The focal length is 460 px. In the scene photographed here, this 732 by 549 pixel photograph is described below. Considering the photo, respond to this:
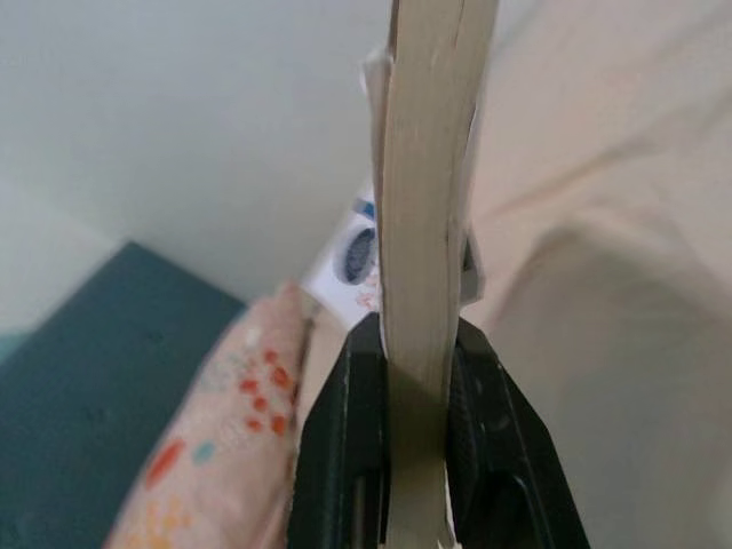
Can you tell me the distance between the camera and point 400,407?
0.079 meters

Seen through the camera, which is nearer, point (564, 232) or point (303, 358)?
point (564, 232)

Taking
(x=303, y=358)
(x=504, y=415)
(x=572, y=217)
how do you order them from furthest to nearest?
1. (x=303, y=358)
2. (x=572, y=217)
3. (x=504, y=415)

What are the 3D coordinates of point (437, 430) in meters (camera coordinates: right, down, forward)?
(0.012, 0.028, 0.080)

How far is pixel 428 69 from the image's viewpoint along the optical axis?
71 millimetres

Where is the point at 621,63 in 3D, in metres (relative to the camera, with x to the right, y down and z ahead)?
(0.211, -0.172, 0.378)

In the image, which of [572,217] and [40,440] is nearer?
[572,217]

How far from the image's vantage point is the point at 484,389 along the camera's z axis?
0.073 meters

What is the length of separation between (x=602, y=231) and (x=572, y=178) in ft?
0.253

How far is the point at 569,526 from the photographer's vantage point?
60 millimetres

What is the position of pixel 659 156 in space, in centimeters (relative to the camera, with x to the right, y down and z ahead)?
(18.2, -7.2, 28.5)

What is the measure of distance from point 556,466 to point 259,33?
3.024ft

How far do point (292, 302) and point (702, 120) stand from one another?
672 mm

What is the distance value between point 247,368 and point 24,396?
50.8cm

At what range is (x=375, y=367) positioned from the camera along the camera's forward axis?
2.99 inches

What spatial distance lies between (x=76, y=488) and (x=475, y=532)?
99.4 cm

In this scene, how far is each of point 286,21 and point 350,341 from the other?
34.40 inches

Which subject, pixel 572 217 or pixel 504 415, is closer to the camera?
pixel 504 415

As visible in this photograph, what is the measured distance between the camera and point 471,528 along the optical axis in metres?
0.070

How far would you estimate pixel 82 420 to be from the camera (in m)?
0.882

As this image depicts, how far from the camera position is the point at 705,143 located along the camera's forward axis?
0.846 feet

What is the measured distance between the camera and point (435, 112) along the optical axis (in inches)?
2.84

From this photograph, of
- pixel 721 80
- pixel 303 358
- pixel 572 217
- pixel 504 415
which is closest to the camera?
pixel 504 415
